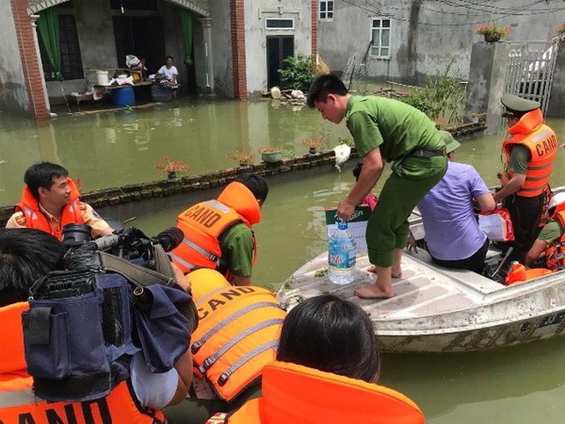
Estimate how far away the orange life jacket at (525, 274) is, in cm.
372.1
